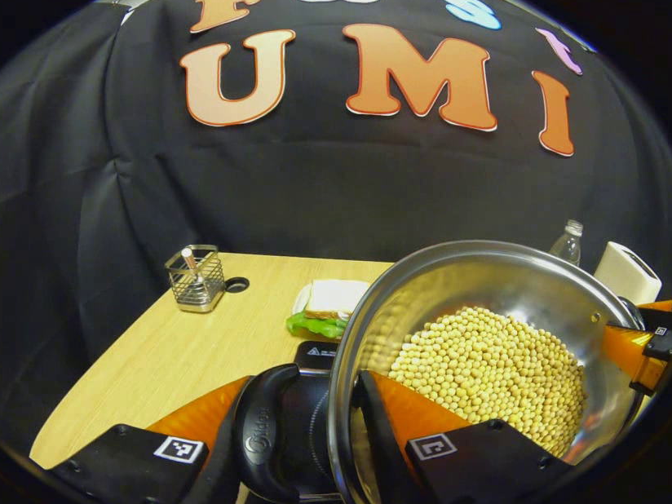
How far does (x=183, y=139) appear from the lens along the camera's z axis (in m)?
0.51

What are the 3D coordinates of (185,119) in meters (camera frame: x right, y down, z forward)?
(-0.350, -0.375, 0.479)

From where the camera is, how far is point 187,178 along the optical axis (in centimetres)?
56.7

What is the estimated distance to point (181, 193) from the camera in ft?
1.97

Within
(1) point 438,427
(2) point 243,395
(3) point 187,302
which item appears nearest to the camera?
(1) point 438,427

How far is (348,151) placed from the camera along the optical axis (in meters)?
0.51

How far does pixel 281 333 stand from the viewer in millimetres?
381

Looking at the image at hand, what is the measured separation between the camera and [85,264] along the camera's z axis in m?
0.42

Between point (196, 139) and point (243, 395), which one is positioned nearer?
point (243, 395)

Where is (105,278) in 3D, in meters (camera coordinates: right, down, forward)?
(-0.602, 0.076, 0.486)

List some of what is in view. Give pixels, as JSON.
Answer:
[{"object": "steel pot", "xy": [482, 278]}, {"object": "wire holder", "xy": [196, 280]}]

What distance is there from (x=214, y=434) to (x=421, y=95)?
61.2 cm

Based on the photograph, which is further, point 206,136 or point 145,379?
point 206,136

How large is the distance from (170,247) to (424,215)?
708 millimetres

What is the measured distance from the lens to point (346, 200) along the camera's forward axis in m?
0.57

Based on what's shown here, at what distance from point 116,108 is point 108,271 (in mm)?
530

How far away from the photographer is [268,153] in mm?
524

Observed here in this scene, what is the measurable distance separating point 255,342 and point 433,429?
33.6 centimetres
